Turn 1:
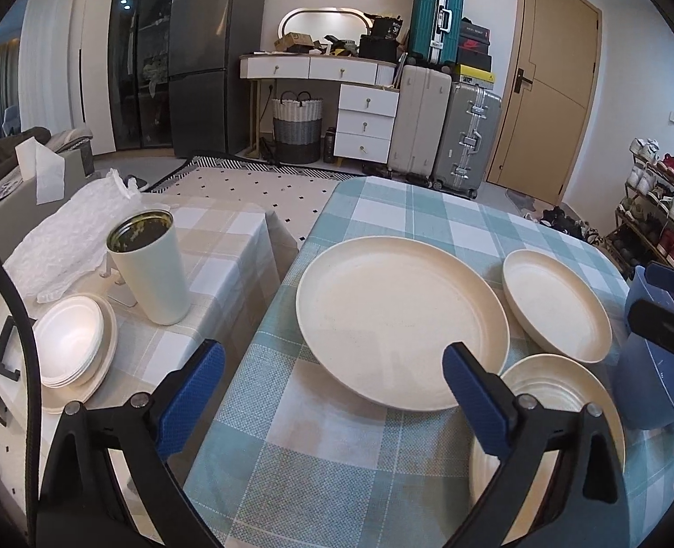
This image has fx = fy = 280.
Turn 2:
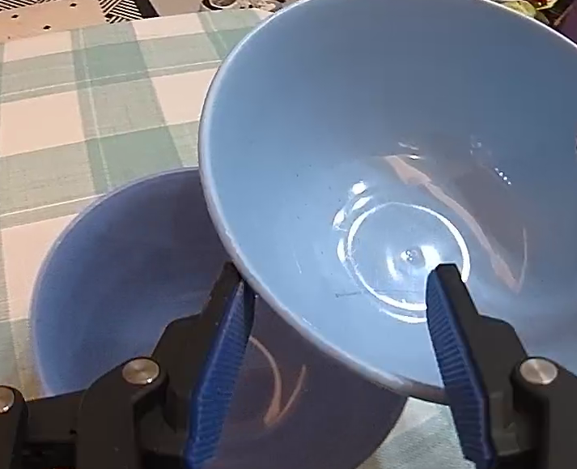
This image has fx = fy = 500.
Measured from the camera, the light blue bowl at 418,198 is 240 millimetres away.
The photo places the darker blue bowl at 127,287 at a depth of 322 millimetres.
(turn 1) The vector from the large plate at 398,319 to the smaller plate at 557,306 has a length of 281 millimetres.
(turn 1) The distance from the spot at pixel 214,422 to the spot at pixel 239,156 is 2414 millimetres.
